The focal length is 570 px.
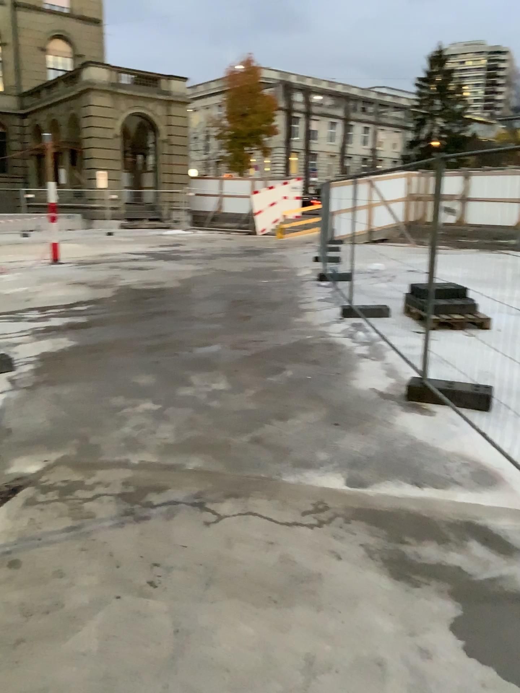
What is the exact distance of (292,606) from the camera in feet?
7.66

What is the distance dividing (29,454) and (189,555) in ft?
5.62

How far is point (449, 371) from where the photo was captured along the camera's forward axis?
4871mm

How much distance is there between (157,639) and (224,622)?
26cm

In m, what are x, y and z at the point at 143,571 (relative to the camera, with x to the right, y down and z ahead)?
(-0.51, 1.02, 2.53)

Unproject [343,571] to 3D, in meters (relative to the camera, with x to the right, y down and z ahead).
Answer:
(0.38, 1.04, 2.58)

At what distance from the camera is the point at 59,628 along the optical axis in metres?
2.17

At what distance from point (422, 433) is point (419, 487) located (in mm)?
856

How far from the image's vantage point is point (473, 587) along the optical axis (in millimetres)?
2490

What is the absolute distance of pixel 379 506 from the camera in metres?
3.19

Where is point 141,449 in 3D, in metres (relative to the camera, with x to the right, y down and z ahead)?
(-0.81, 0.76, 3.93)

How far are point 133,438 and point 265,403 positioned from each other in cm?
120

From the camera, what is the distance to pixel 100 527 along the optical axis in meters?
2.90

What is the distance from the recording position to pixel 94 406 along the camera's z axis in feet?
15.5

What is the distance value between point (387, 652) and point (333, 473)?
153cm

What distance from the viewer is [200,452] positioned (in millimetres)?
3889

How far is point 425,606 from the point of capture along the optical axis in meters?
2.35
